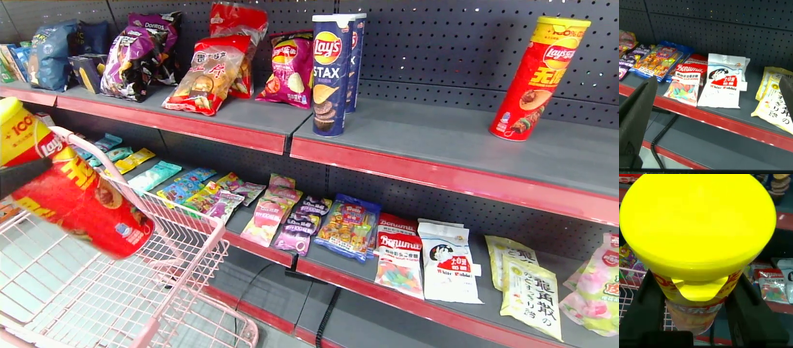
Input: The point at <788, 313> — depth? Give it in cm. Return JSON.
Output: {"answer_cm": 75.7}
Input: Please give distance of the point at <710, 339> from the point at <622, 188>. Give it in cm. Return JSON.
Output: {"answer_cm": 91.2}
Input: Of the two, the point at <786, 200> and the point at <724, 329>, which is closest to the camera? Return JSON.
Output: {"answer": "point at <786, 200>"}
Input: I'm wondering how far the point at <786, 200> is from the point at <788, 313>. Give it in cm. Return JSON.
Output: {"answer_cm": 50.2}
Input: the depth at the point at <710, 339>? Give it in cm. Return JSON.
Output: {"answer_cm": 95.9}
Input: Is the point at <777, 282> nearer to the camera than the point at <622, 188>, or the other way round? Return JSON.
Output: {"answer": "point at <622, 188>"}
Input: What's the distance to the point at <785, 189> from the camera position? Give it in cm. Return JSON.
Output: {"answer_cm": 41.6}
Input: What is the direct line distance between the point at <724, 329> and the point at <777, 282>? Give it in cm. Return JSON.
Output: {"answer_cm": 45.9}
